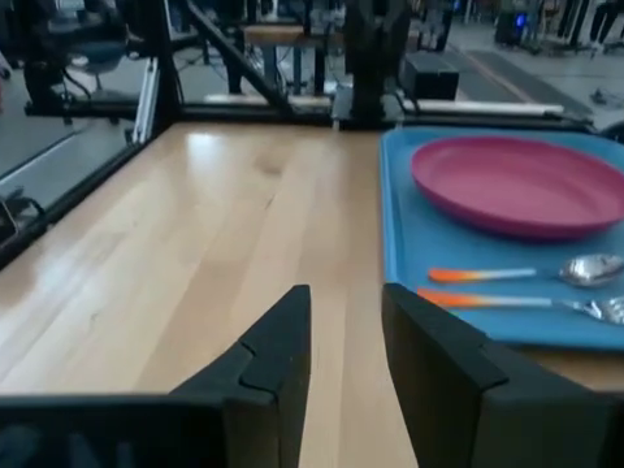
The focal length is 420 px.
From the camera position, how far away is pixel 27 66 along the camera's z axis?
0.741 metres

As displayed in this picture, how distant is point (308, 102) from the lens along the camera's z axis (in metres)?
0.832

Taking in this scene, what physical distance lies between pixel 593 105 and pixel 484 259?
3875 mm

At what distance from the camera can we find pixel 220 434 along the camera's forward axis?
0.033m

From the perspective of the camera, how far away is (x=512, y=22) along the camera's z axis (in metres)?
4.840

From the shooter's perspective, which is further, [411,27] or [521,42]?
[521,42]

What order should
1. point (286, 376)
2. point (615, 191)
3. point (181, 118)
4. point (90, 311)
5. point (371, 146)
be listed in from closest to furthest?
point (286, 376) < point (90, 311) < point (615, 191) < point (371, 146) < point (181, 118)

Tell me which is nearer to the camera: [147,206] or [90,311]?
[90,311]

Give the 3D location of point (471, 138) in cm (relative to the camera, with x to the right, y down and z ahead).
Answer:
(23.2, -13.9, 61.0)

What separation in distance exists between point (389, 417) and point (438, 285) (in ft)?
0.476

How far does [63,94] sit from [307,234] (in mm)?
634

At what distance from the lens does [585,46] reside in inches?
190.75

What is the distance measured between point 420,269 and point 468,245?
7.1 cm

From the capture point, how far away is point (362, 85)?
724 mm

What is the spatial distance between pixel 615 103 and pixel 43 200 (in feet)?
14.270

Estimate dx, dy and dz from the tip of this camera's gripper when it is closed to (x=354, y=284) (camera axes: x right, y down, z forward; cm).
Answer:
(2.8, 2.7, 27.5)

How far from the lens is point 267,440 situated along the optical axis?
0.046 m

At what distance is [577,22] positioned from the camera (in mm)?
4718

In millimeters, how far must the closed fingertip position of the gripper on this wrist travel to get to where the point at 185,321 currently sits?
266

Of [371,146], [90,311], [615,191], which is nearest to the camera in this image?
[90,311]

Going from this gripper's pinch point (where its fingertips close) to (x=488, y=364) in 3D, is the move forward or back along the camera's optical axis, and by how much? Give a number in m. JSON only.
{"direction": "back", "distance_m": 0.043}

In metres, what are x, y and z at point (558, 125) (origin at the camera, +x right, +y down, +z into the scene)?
(0.433, -0.191, 0.734)

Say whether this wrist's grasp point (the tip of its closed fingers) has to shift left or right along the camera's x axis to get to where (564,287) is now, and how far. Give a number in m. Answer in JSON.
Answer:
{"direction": "right", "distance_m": 0.216}

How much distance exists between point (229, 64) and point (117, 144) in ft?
0.817

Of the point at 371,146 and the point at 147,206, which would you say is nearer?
the point at 147,206

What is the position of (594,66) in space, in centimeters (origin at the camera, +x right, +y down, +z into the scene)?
(303.8, -179.4, 447.0)

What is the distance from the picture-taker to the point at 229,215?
1.604ft
